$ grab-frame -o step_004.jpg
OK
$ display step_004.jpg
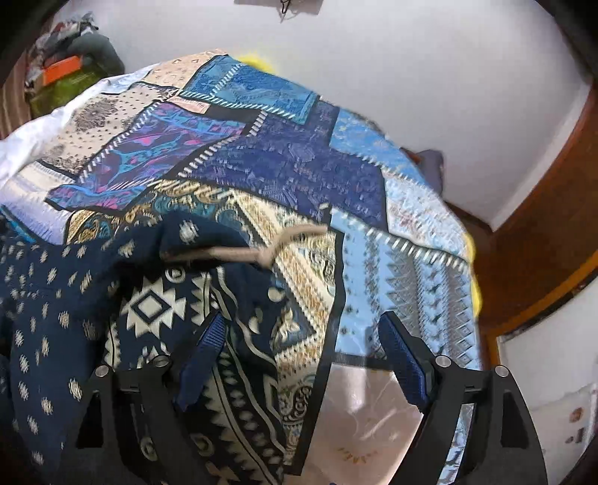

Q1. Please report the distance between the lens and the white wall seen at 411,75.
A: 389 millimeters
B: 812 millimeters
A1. B

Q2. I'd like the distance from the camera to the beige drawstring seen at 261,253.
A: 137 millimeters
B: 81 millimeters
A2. A

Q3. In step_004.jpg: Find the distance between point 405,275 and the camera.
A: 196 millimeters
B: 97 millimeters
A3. A

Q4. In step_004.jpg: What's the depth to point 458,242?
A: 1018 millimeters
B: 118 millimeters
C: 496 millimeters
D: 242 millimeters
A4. D

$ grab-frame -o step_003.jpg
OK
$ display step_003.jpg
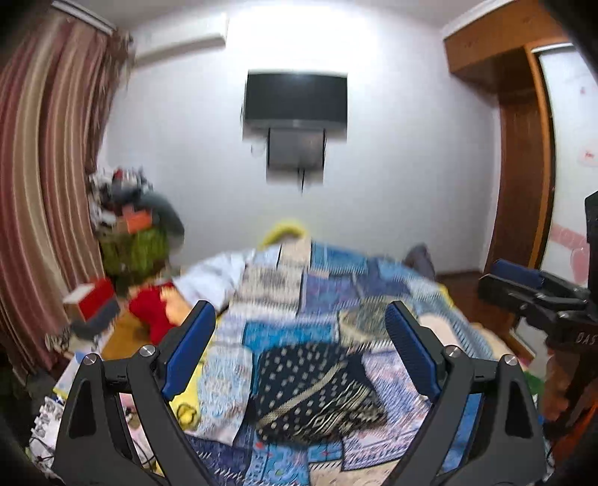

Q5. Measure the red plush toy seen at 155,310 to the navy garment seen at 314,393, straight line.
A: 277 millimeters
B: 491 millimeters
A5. B

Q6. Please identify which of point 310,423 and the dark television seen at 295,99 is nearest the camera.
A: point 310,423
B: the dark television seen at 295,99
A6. A

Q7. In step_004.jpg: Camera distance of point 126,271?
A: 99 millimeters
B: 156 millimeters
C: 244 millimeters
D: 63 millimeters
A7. A

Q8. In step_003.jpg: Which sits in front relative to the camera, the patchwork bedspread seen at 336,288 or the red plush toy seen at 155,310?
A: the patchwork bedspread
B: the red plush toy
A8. B

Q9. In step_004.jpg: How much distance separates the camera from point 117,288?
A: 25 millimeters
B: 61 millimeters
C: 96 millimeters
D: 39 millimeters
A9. C

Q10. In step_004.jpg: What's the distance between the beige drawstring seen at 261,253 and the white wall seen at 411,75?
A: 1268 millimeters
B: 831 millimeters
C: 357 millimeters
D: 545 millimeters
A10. A

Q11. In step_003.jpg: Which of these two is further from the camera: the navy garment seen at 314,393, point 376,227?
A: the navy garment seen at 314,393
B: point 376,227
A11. B

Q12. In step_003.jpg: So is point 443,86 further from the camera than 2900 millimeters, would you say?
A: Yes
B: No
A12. B

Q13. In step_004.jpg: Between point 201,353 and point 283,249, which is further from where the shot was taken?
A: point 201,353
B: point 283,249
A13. B

